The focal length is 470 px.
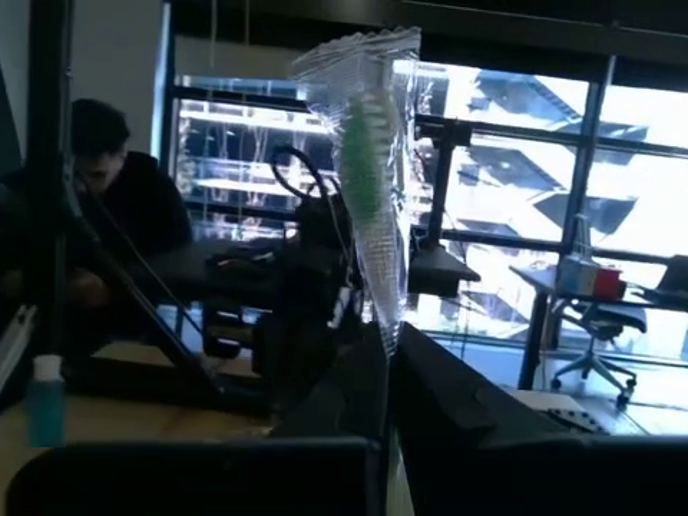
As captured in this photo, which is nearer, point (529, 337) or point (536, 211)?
point (529, 337)

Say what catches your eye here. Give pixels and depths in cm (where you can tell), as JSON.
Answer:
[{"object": "clear wrapper", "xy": [387, 328]}, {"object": "person", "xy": [112, 187], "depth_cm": 124.8}]

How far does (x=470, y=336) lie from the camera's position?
3.303 metres

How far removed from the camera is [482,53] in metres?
3.189

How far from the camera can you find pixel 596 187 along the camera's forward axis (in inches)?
128.58

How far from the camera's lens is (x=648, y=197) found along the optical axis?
10.642 feet

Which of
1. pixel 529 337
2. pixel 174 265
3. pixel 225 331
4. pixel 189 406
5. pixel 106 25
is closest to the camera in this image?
pixel 225 331

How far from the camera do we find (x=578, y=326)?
2.867m

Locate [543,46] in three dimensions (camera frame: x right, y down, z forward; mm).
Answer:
(1369, -1447, 3131)

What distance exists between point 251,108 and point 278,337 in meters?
3.141

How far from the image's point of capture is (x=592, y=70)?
3.164m

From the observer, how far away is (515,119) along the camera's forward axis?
3259 millimetres

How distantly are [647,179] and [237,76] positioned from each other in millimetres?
2983

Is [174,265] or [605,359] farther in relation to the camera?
[605,359]

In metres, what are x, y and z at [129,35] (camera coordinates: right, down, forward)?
(-1.412, -1.469, 3.050)

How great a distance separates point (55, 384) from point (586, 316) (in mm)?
2913

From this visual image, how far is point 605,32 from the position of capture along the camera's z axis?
309.8 cm

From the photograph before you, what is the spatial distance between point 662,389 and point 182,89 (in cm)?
381.3
